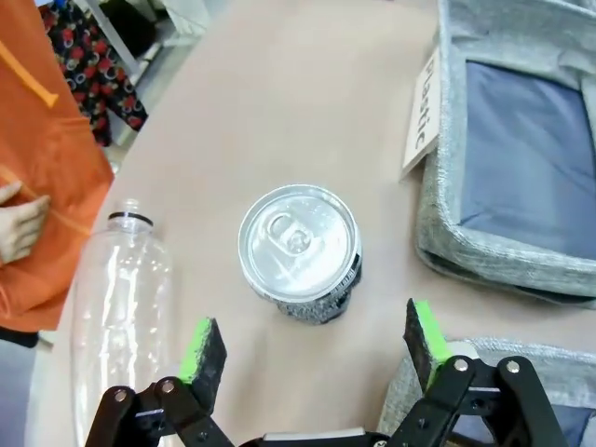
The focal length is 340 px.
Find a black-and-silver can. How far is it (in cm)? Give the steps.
Location: (299, 237)
Edges: (276, 303), (328, 191)
Apparent size = sqrt((328 - 276)**2 + (303 - 191)**2) = 123 px
True size ~ 5.6 cm
Depth = focal length * true size / apparent size = 340 * 5.6 / 123 = 15.5 cm
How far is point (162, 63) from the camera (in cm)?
170.1
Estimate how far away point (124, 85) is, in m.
1.13
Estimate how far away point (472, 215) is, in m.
0.26
